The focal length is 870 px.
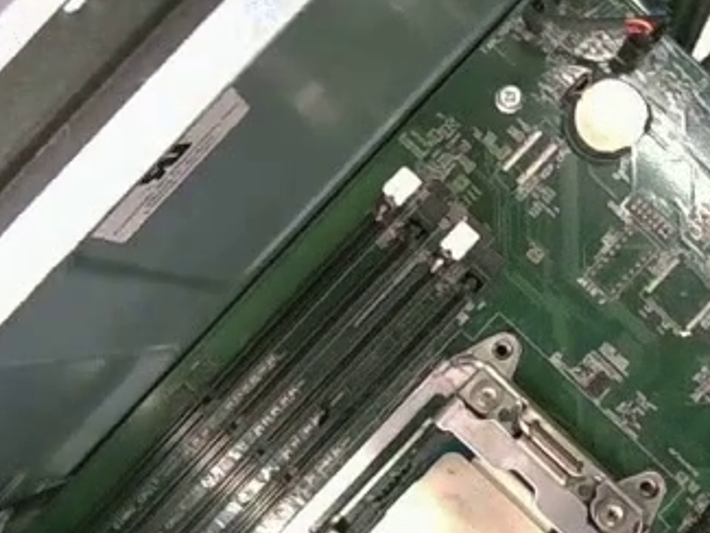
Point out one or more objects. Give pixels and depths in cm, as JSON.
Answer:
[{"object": "cpu", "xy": [453, 531], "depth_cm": 22.7}]

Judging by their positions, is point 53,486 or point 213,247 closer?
point 213,247

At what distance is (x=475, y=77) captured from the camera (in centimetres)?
24.3

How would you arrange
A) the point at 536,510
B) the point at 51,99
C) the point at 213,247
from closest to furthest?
1. the point at 51,99
2. the point at 213,247
3. the point at 536,510

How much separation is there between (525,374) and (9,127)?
171 millimetres

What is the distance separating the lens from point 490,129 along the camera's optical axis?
242mm

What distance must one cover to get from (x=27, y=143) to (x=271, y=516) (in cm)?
16.6

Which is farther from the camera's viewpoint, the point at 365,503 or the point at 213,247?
the point at 365,503

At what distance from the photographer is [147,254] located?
157 mm

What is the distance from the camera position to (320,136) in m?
0.19

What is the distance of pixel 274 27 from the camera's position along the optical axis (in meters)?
0.10

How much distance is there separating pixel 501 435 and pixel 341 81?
0.11m

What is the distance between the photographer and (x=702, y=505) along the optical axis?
0.23 meters

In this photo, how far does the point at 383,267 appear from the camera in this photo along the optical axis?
238 millimetres

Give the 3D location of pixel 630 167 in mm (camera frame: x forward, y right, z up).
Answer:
(239, 77, 28)

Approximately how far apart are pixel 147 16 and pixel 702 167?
186mm

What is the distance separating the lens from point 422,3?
0.17m

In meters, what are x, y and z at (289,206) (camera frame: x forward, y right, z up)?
(0.221, -0.016, 0.015)
